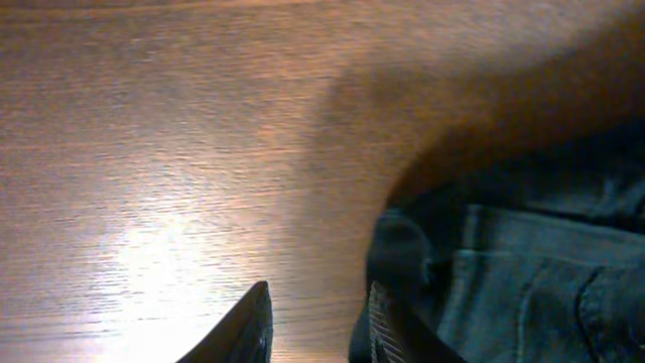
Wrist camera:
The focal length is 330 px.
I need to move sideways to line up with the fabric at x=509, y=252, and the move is 3.2 inches to the right.
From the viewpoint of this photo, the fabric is 5.5 inches away.
